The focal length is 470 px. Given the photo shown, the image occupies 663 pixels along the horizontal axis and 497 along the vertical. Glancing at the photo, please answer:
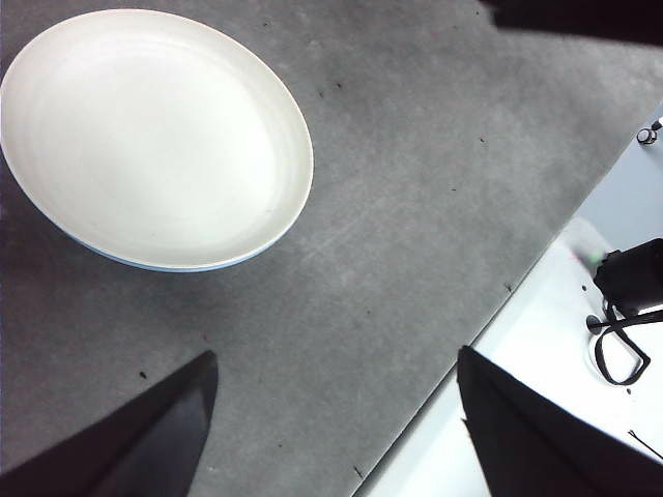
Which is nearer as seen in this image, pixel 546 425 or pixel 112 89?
pixel 546 425

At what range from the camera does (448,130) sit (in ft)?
1.587

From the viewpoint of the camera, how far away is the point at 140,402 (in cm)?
9.4

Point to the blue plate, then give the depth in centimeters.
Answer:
(155,265), 28.4 centimeters

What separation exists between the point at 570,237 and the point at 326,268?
0.948 feet

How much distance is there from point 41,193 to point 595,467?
0.306 meters

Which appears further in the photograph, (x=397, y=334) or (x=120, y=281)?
(x=397, y=334)

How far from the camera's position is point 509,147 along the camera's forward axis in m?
0.515

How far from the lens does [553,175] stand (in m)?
0.529

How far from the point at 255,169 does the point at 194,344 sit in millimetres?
138

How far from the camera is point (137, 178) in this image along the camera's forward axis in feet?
1.076

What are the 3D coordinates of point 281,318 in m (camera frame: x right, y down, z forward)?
(-0.043, 0.051, 0.345)

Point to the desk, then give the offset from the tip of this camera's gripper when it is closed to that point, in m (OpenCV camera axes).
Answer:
[414, 186], offset (0.070, -0.088, 0.317)

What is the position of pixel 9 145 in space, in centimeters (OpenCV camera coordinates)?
(-19.1, -6.0, 27.4)

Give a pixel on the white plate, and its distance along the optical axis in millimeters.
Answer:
[153,134], 342 millimeters

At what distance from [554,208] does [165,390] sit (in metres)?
0.498

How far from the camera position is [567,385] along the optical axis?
43.1cm

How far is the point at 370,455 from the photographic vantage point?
0.336 metres

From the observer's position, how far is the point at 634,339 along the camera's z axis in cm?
48.6
